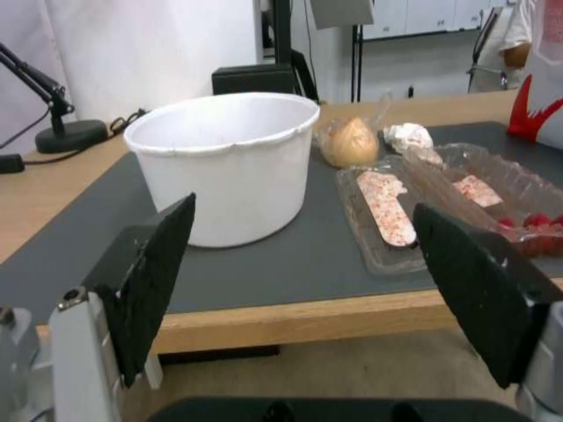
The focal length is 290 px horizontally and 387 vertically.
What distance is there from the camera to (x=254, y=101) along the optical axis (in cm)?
44.3

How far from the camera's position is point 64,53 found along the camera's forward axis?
2.574 ft

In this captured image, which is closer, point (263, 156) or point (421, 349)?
point (263, 156)

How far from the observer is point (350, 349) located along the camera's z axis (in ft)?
3.862

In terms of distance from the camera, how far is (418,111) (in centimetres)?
71.7

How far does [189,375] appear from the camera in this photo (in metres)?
1.142

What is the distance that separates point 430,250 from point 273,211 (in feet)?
0.715

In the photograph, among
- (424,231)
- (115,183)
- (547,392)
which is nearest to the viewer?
(547,392)

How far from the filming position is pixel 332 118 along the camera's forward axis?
719 mm

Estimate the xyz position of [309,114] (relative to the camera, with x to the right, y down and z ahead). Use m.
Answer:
(0.038, -0.095, 0.367)

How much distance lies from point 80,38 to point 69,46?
0.123 feet

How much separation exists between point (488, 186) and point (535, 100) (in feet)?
0.771

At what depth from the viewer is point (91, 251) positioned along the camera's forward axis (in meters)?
0.327

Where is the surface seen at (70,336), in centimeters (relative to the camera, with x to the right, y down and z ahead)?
(-4.9, 2.2, 6.6)

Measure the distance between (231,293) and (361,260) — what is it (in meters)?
0.133

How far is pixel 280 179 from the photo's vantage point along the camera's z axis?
1.002 ft

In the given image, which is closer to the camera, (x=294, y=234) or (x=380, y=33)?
(x=294, y=234)

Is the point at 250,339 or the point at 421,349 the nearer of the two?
the point at 250,339

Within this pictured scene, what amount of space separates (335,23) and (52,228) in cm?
189.3

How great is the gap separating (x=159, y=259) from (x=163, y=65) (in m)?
0.832

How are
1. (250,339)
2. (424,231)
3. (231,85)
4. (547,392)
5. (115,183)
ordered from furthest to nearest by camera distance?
1. (231,85)
2. (115,183)
3. (250,339)
4. (424,231)
5. (547,392)

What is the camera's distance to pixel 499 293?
0.080 metres

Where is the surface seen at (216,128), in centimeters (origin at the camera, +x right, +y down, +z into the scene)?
(-10.2, -10.0, 44.9)
